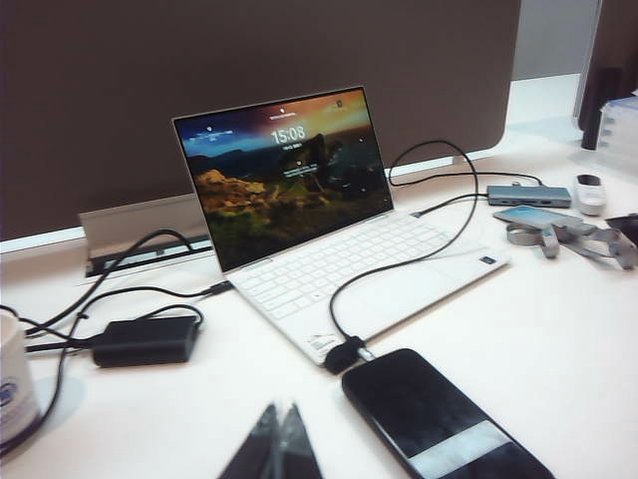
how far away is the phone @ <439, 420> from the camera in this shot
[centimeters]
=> 34.7
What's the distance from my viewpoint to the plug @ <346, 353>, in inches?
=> 16.3
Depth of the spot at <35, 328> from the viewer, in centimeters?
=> 48.3
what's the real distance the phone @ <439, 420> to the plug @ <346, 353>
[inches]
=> 4.0
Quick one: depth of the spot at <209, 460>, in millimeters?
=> 339
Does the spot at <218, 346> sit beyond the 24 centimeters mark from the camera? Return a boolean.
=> True
